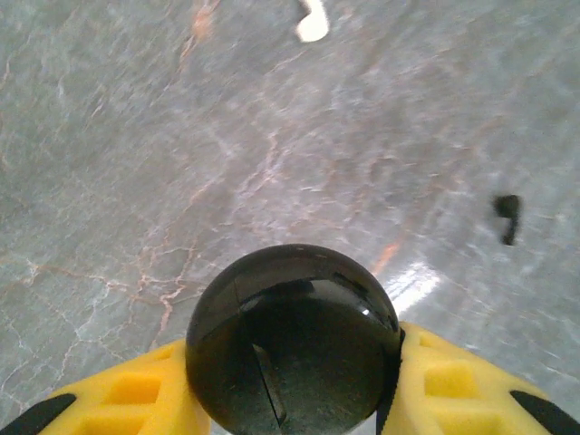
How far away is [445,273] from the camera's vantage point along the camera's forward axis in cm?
22.3

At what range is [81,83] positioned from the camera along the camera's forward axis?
0.181 meters

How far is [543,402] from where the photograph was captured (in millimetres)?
59

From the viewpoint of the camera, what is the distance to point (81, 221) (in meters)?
0.182

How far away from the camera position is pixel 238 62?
0.196 metres

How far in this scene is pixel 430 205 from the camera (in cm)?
22.0

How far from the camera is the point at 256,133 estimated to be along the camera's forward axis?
19.9 cm

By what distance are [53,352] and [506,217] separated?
0.274m

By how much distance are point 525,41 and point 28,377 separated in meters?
0.352

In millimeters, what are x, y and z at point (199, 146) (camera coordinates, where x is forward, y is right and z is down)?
(193, -47, -39)

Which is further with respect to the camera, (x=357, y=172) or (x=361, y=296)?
(x=357, y=172)

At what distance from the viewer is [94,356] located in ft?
0.604

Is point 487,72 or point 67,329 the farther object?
point 487,72

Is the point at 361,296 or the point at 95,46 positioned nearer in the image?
the point at 361,296

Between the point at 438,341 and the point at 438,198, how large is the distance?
0.157 metres

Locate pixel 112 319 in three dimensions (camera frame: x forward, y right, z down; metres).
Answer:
(0.186, -0.091, 0.053)

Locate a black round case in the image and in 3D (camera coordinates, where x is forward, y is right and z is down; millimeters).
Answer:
[292, 336], at (73, 1, 24)

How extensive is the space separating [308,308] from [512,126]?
228 millimetres
